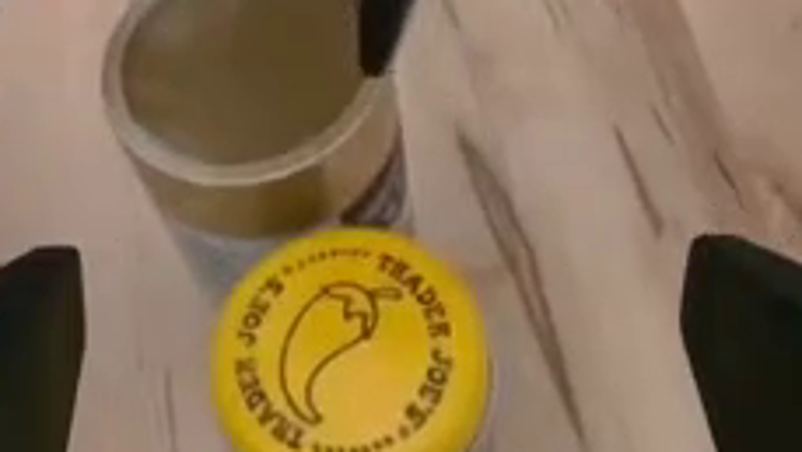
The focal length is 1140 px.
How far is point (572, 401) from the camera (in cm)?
29.4
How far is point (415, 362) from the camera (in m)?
0.192
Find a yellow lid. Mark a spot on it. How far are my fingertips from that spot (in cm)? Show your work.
Where the fingertips would meet: at (401, 295), depth ≈ 11.0 cm
Yellow lid: at (351, 345), depth ≈ 19.5 cm
Forward = object depth - fingertip depth = 19.5 - 11.0 = 8.5 cm
Right of the fingertips ≈ -0.1 cm
Down from the fingertips ≈ 2.4 cm
Total distance = sqrt(forward^2 + right^2 + down^2) = sqrt(8.5^2 + (-0.1)^2 + 2.4^2) = 8.8 cm
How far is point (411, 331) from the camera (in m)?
0.195
